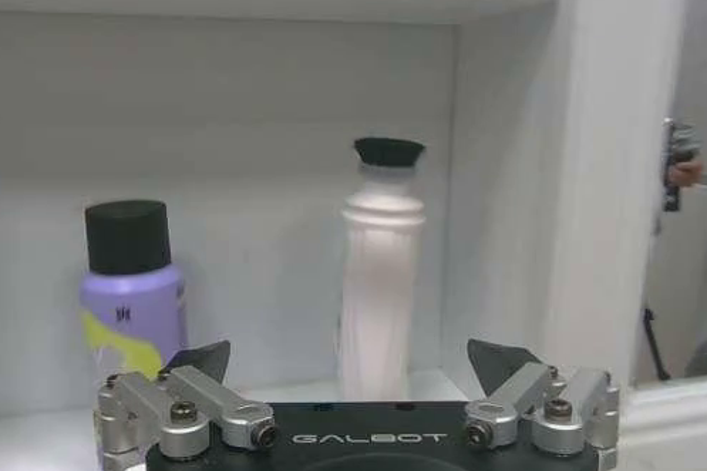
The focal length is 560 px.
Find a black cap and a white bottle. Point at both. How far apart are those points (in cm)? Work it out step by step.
Black cap: at (125, 231), depth ≈ 23.2 cm
White bottle: at (384, 218), depth ≈ 24.6 cm
Difference across the image ≈ 10.8 cm
Depth difference = 24.6 − 23.2 = 1.4 cm
Straight-line distance = √(difference across the image² + depth difference²) = √(10.8² + 1.4²) = 10.9 cm
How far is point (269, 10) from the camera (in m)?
0.259
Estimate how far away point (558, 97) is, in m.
0.219
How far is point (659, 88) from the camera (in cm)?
21.5
